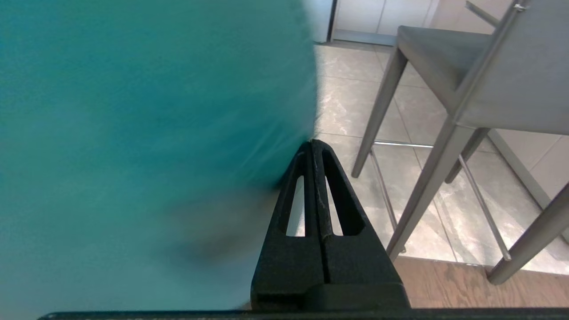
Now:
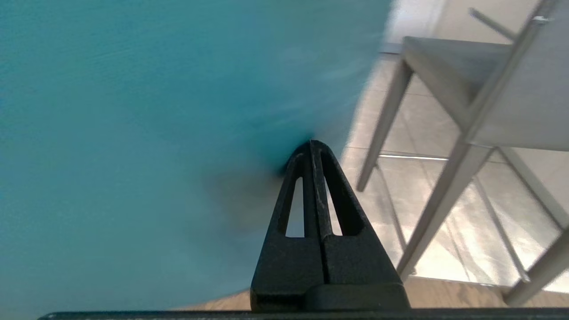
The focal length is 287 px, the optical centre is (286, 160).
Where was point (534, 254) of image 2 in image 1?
[518, 236]
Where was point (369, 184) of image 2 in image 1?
[363, 171]
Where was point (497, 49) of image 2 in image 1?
[484, 38]
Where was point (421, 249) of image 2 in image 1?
[410, 229]
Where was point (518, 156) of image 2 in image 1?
[507, 145]
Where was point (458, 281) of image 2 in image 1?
[446, 261]
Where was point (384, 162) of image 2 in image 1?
[379, 150]
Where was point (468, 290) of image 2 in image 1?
[454, 269]
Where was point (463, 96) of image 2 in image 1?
[451, 80]
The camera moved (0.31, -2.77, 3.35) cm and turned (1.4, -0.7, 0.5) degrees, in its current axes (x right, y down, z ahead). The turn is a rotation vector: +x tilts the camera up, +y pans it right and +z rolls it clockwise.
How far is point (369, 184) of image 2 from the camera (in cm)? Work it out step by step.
In image 1: (363, 171)
Lens distortion: small
Without the rotation = (363, 171) rotated by (-1.4, 0.7, -0.5) degrees = (367, 177)
Disparity in y = 177 − 184 = -7 px, too small to triangulate
Depth ≈ 117.8 cm
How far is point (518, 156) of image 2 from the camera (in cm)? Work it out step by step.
In image 1: (507, 145)
Lens distortion: small
Without the rotation = (507, 145) rotated by (-1.4, 0.7, -0.5) degrees = (512, 150)
Disparity in x = 512 − 518 = -6 px, too small to triangulate
Depth ≈ 123.1 cm
